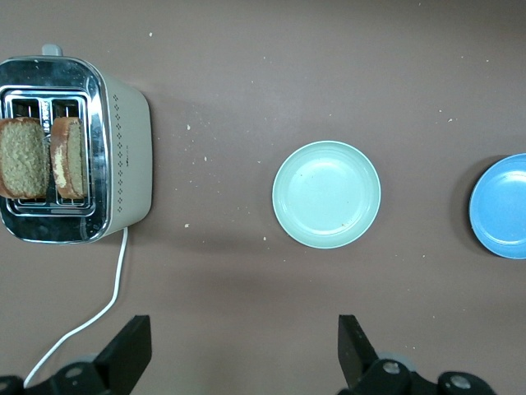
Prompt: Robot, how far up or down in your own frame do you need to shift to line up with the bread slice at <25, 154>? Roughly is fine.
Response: up: 101 millimeters

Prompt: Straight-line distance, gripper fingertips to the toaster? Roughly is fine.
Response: 415 millimeters

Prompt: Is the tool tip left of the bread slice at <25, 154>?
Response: nope

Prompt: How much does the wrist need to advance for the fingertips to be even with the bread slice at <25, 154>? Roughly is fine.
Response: 255 millimeters

